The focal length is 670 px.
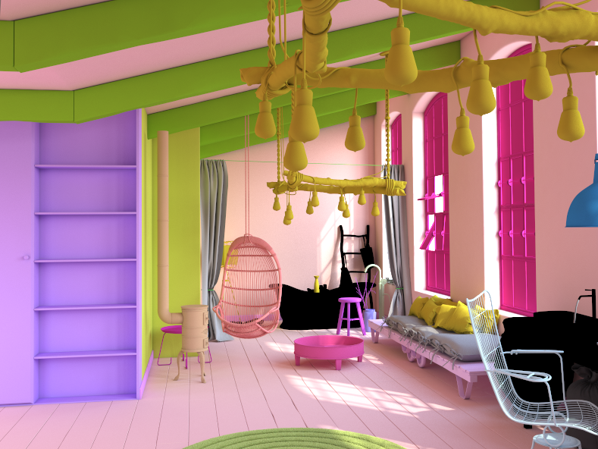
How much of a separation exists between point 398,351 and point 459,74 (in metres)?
6.74

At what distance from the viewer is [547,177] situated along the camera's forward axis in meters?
6.55

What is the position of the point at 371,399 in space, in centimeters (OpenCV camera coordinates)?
(72, 173, 670)

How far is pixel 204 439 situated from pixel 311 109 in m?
3.99

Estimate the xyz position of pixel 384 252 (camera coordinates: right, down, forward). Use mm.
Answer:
(1576, 521, 12350)

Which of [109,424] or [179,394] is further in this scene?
[179,394]

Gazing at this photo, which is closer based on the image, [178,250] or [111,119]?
[111,119]

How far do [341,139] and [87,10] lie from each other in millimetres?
8957

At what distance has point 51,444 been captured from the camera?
5.42 metres

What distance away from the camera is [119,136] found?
23.0ft

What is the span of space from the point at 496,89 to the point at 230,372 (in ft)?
15.3

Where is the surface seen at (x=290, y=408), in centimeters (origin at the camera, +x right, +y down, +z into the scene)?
(-8, 174, 641)

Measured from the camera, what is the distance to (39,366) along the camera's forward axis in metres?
6.87

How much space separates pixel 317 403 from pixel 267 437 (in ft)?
4.13

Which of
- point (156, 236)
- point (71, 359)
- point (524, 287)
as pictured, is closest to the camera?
point (71, 359)

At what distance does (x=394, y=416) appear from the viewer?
608 cm

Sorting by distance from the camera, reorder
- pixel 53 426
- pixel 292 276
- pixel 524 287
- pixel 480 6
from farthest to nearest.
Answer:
pixel 292 276
pixel 524 287
pixel 53 426
pixel 480 6

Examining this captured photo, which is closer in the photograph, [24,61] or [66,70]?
[24,61]

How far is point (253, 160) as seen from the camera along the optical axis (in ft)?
40.9

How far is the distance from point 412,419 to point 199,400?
2139mm

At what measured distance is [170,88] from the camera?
239 inches

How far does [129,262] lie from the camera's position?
7.02m

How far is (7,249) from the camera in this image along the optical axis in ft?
21.6
